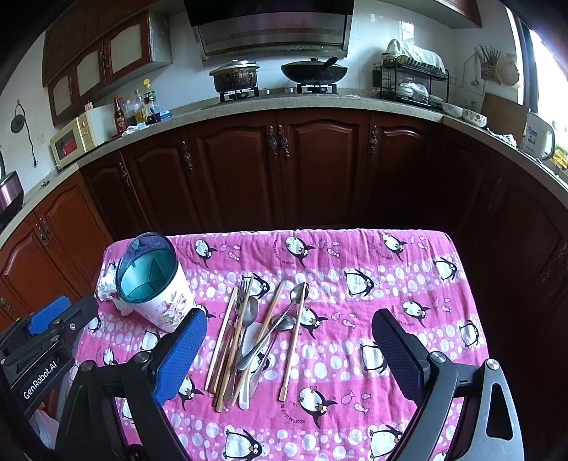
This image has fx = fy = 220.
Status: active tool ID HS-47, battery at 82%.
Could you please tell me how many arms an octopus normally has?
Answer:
Eight arms
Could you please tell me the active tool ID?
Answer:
It is HS-47.
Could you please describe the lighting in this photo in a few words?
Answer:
Bright daylight from the right
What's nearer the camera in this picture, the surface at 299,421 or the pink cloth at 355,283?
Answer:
The surface at 299,421 sits closer.
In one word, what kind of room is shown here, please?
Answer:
Kitchen
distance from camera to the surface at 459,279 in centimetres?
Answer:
33.8 cm, roughly.
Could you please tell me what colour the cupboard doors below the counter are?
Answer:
The cupboard doors are dark reddish brown.
